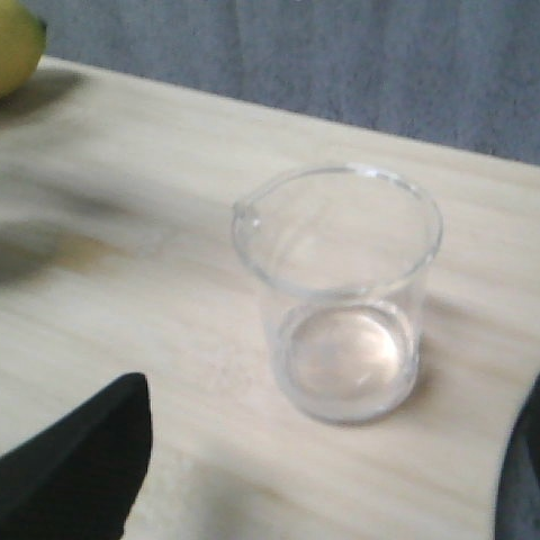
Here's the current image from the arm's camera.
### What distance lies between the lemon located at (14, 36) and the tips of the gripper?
0.256 meters

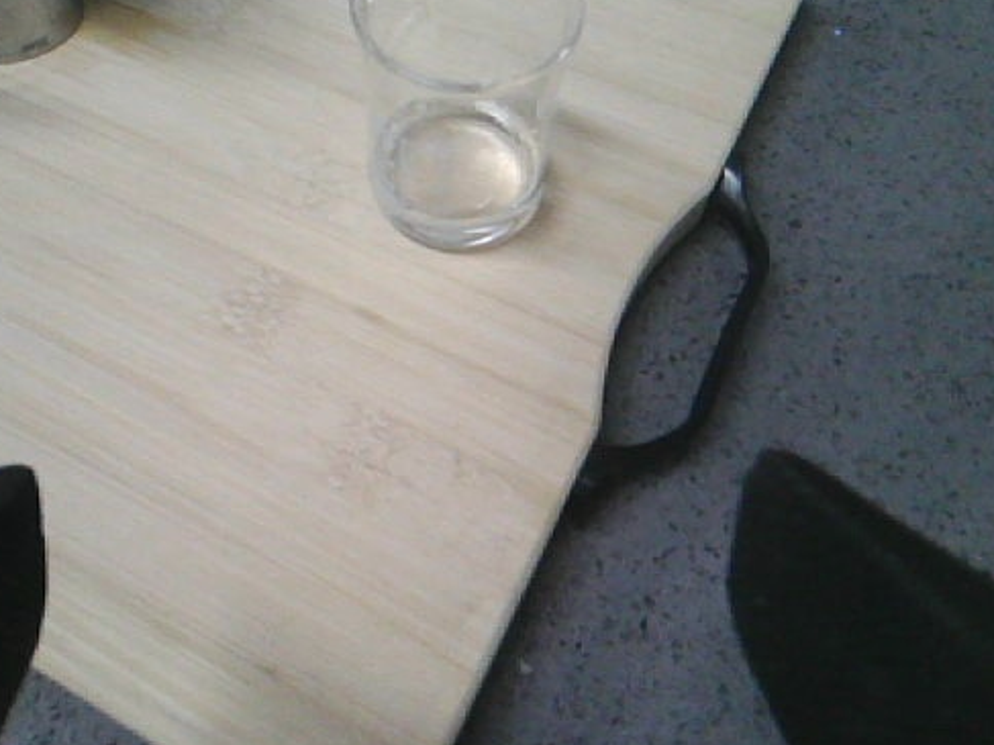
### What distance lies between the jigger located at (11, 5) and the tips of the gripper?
0.215 meters

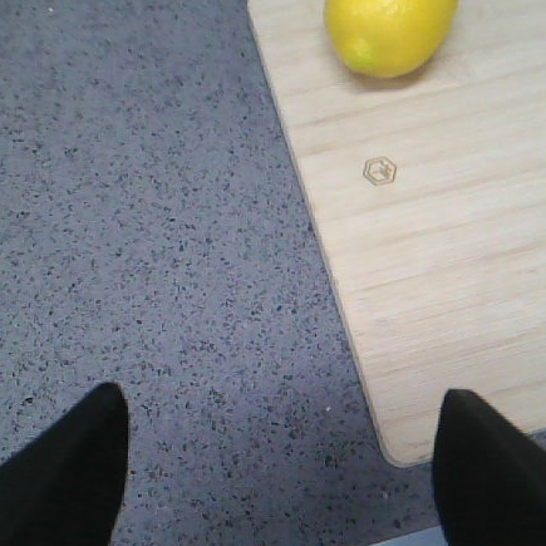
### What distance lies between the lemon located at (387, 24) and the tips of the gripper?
0.237 meters

